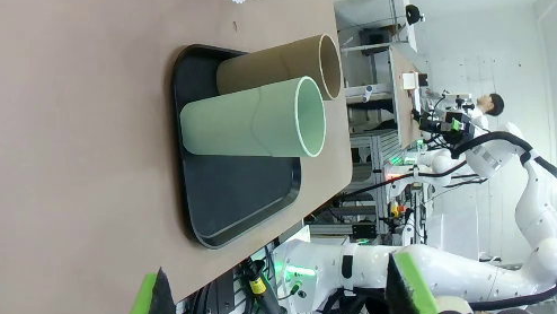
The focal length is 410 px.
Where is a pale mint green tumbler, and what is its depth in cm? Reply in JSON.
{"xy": [274, 120], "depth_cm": 40.9}
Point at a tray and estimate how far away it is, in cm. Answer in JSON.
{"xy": [231, 193], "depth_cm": 57.2}
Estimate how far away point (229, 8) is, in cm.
61.4
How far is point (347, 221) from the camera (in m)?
2.75
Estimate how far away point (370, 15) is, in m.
4.56
